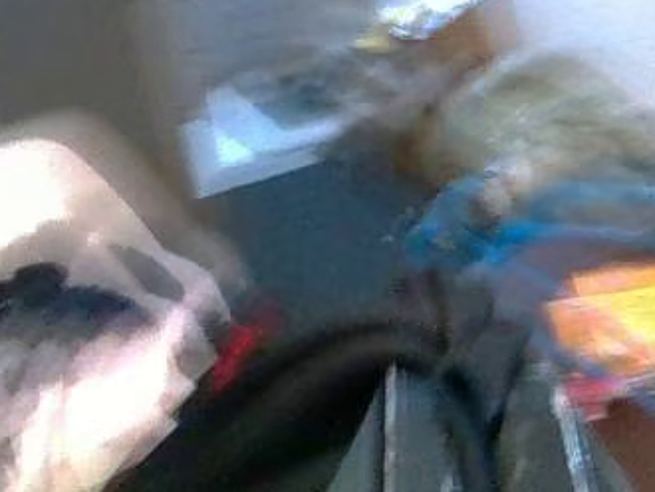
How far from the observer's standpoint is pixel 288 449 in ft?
0.391

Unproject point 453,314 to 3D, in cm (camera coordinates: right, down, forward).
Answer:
(1.7, 0.9, 11.0)

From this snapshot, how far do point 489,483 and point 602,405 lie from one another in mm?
428

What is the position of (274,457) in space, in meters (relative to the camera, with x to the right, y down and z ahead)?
(-0.008, 0.031, 0.120)

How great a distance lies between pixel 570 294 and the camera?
0.582 metres

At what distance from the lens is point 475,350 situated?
0.101 m

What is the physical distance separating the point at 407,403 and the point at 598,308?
49.9cm

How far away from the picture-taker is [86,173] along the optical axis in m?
1.069

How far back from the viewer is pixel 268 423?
0.120m

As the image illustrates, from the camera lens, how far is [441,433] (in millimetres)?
87

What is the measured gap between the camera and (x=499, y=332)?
0.339ft

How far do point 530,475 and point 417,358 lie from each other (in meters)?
0.029

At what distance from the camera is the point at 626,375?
0.491 m

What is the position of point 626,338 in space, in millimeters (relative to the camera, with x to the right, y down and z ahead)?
(197, 61, 519)

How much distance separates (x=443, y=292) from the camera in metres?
0.115
